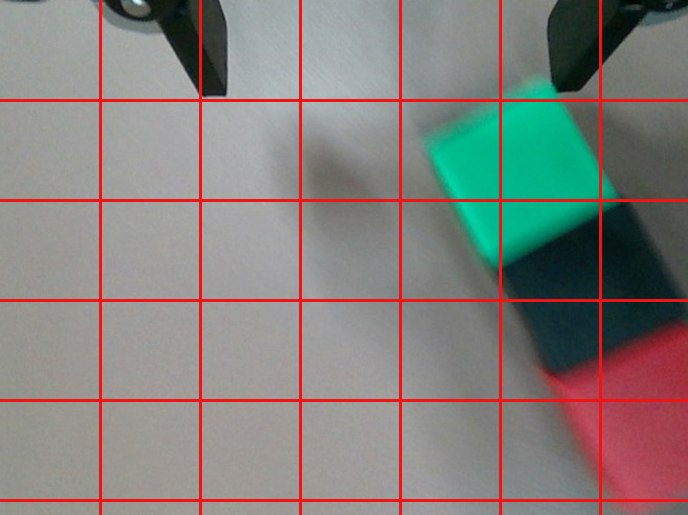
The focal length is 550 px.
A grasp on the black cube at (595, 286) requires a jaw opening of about 34 millimeters.
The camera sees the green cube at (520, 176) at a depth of 132 millimeters.
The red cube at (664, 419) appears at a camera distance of 127 millimeters.
